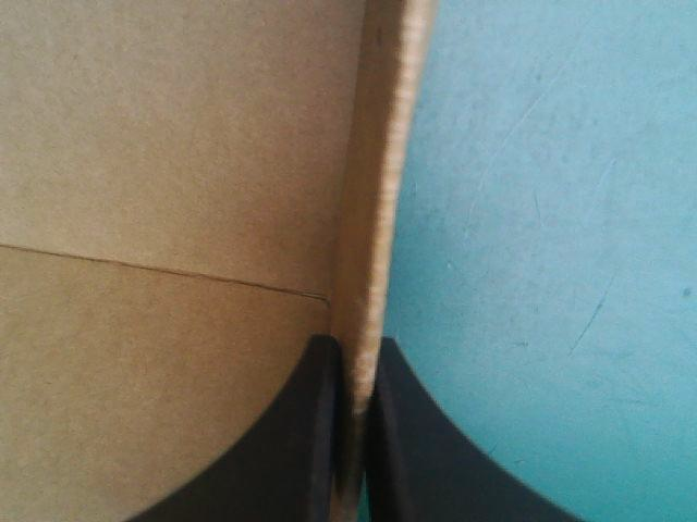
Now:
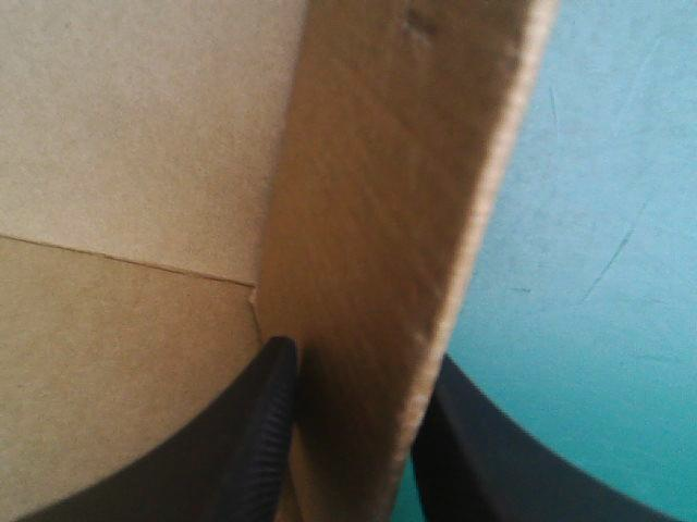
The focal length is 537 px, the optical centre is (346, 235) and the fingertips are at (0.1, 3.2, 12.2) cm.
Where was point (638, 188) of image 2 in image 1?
[607, 265]
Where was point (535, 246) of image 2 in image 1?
[529, 309]
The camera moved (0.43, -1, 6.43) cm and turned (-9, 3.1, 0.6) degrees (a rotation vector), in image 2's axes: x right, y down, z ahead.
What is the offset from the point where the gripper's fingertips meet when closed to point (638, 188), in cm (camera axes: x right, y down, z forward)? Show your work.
In image 1: (607, 265)
Lens distortion: small
Without the rotation = (607, 265) rotated by (9, -3.1, -0.6) degrees = (573, 178)
Parallax in x = 573 - 638 = -65 px
Pixels from centre = 573 - 346 = 227 px
Depth = (focal length · move right - pixels from centre · move ahead) / parallax = (537 · 0.43 - 227 · 6.43) / (-65) = (230.91 - 1459.61) / (-65) = -1228.7 / (-65) = 18.9 cm
Right of the camera = (x - centre x) · depth / focal length = (638 - 346) · 18.9 / 537 = 10.3 cm
Down from the camera = (y - centre y) · depth / focal length = (188 - 235) · 18.9 / 537 = -1.7 cm
Offset = (right, down, depth) - fingertips = (10.3, -1.7, 18.9) - (0.1, 3.2, 12.2) = (10.2, -4.9, 6.7) cm
Would closing now pinch that exact spot? no
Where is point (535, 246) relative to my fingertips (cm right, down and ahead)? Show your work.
In image 1: (529, 309)
Lens distortion: small
Without the rotation = (529, 309) rotated by (9, -3.1, -0.6) degrees = (496, 222)
Parallax in x = 496 - 535 = -39 px
Pixels from centre = 496 - 346 = 150 px
Depth = (focal length · move right - pixels from centre · move ahead) / parallax = (537 · 0.43 - 150 · 6.43) / (-39) = (230.91 - 964.5) / (-39) = -733.59 / (-39) = 18.8 cm
Right of the camera = (x - centre x) · depth / focal length = (535 - 346) · 18.8 / 537 = 6.6 cm
Down from the camera = (y - centre y) · depth / focal length = (246 - 235) · 18.8 / 537 = 0.4 cm
Offset = (right, down, depth) - fingertips = (6.6, 0.4, 18.8) - (0.1, 3.2, 12.2) = (6.5, -2.8, 6.6) cm
Would closing now pinch that exact spot? no
